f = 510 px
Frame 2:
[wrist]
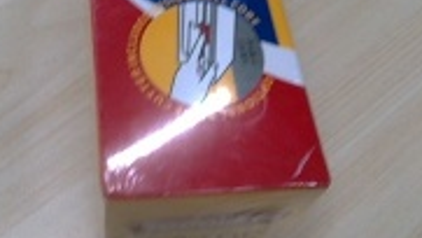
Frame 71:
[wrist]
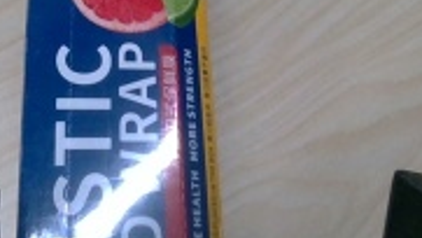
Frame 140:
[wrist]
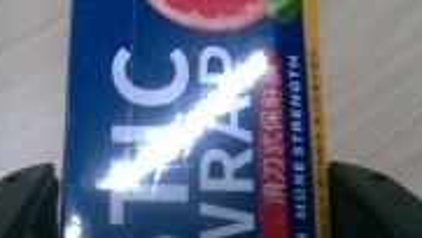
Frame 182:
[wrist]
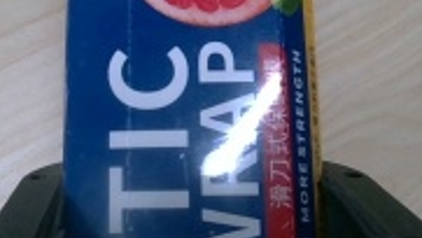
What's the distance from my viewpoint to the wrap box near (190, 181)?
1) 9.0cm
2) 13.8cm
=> 1
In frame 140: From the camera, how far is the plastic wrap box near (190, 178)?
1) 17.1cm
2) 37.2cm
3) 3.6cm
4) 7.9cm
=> 4
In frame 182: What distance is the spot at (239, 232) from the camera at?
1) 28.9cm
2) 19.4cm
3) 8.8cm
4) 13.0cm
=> 3
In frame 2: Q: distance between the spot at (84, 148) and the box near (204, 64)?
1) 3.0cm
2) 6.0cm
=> 2
